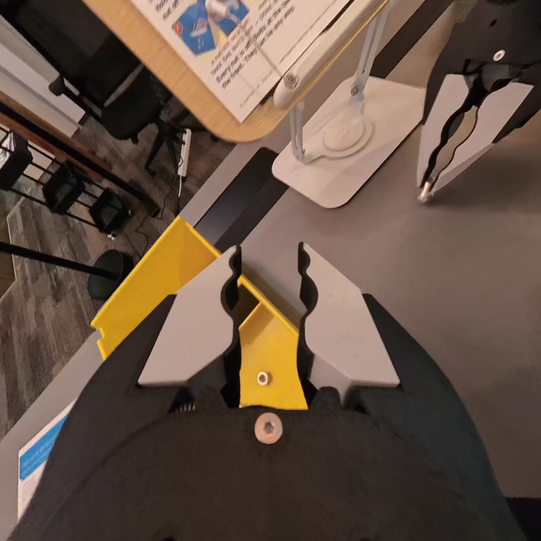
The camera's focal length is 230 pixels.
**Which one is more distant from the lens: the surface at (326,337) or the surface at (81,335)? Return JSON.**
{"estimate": "surface at (81,335)"}

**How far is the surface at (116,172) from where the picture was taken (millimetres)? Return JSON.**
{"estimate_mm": 2118}

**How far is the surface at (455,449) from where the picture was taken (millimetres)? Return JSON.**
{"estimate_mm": 49}

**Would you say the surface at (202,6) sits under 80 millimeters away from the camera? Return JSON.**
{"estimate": false}

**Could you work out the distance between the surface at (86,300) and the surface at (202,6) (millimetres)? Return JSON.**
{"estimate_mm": 2075}

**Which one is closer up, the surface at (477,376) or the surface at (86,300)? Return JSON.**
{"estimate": "surface at (477,376)"}

